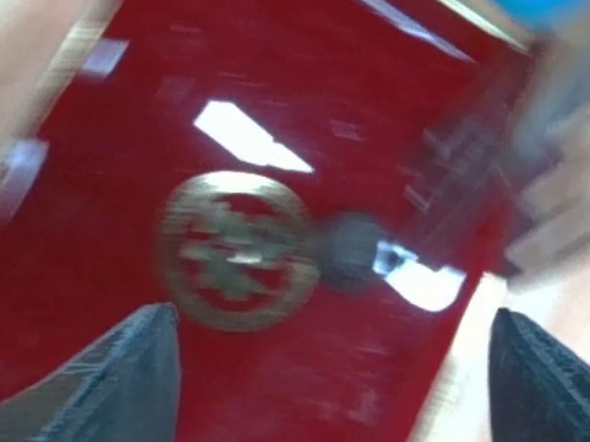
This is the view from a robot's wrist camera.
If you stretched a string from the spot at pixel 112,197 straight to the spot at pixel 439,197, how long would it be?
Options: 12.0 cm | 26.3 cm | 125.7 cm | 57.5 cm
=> 12.0 cm
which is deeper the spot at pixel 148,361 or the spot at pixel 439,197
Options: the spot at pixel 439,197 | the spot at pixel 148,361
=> the spot at pixel 439,197
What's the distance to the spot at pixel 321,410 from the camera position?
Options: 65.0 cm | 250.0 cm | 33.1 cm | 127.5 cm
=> 33.1 cm
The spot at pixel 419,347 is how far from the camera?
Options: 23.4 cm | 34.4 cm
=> 34.4 cm
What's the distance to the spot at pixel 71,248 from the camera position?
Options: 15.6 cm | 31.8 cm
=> 31.8 cm
